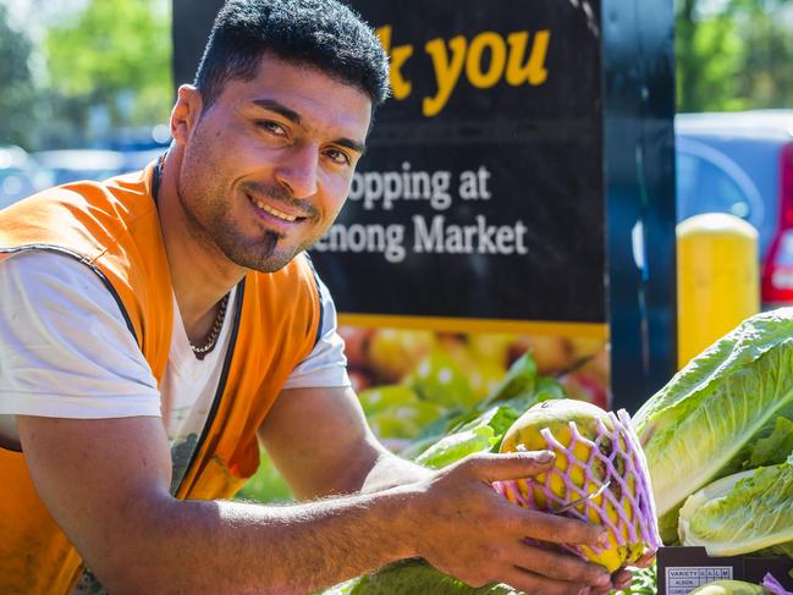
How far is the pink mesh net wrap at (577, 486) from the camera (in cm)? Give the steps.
Edges: (578, 400), (578, 556)
Physical span ≈ 28.9 cm
Span in the image = 556 - 400 = 156 px
Focal length ≈ 1060 px
Distance = focal length · physical span / span in the image = 1060 · 28.9 / 156 = 196.4 cm
